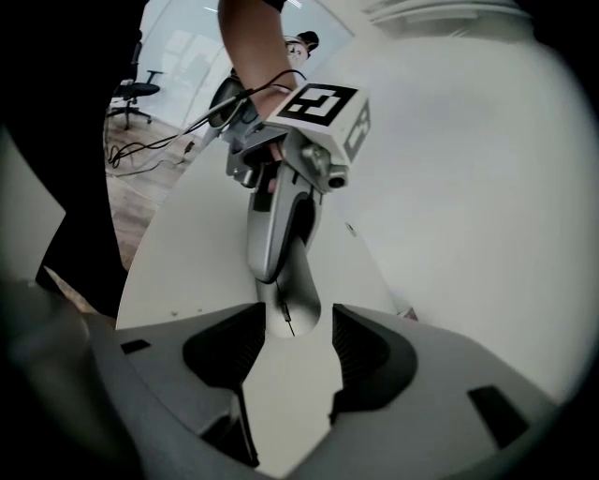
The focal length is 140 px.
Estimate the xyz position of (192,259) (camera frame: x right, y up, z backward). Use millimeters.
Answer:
(-135, -28, -151)

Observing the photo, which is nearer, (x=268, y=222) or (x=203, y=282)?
(x=268, y=222)

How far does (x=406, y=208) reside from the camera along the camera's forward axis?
0.449 metres

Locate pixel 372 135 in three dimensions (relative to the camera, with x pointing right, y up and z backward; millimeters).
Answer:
(395, 560, -631)

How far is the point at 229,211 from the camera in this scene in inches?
9.31

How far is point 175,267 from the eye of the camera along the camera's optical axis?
0.434 feet

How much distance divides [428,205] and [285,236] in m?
0.547

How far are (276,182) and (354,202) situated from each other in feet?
1.950

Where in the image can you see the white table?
(187, 253)

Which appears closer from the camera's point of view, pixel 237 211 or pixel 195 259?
pixel 195 259

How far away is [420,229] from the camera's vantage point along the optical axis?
40.0 centimetres

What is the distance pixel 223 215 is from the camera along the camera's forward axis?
0.223m

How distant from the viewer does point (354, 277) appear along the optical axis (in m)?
0.324

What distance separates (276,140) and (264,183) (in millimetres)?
40

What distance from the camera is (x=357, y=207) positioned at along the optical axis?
0.610 meters

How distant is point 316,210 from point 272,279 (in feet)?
0.290

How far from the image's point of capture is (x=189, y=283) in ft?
0.438

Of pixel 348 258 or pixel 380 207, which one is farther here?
pixel 380 207
